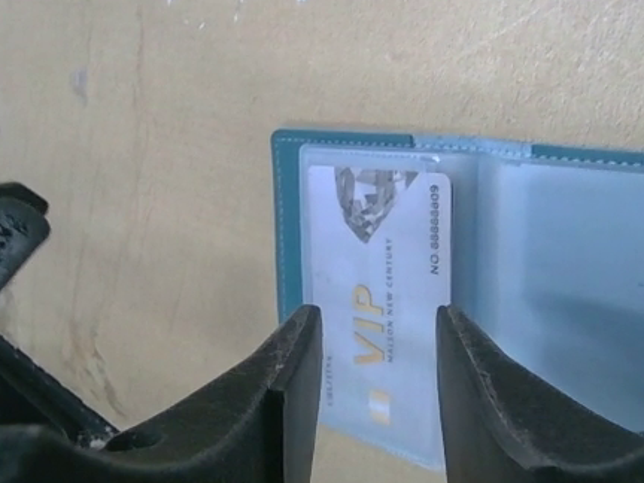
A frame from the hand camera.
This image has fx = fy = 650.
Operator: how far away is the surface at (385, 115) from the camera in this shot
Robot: It's roughly 19.9 centimetres from the lens.
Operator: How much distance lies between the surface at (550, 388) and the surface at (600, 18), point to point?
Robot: I get 10.1 centimetres.
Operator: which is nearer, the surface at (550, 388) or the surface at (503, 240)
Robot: The surface at (550, 388) is closer.
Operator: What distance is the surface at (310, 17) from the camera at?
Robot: 21.3 centimetres, roughly.
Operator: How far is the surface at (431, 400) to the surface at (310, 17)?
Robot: Just about 12.8 centimetres.
